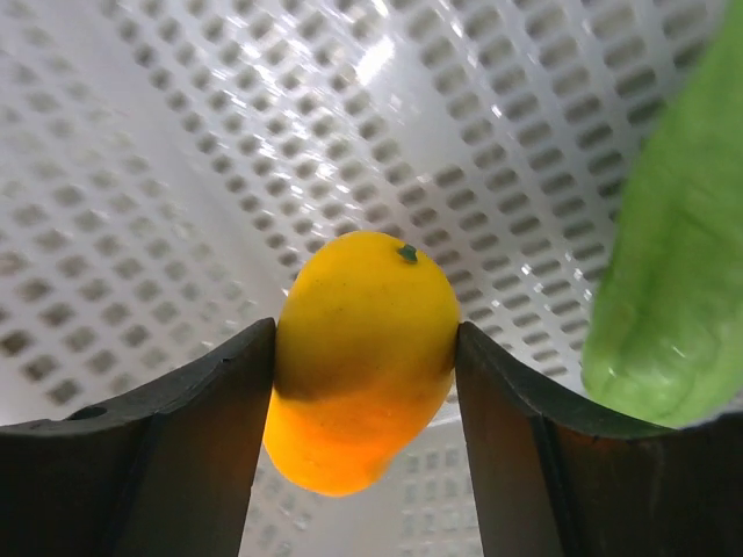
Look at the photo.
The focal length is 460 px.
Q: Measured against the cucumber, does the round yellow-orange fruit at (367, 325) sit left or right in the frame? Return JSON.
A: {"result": "left"}
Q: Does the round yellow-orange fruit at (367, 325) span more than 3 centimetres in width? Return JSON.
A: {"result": true}
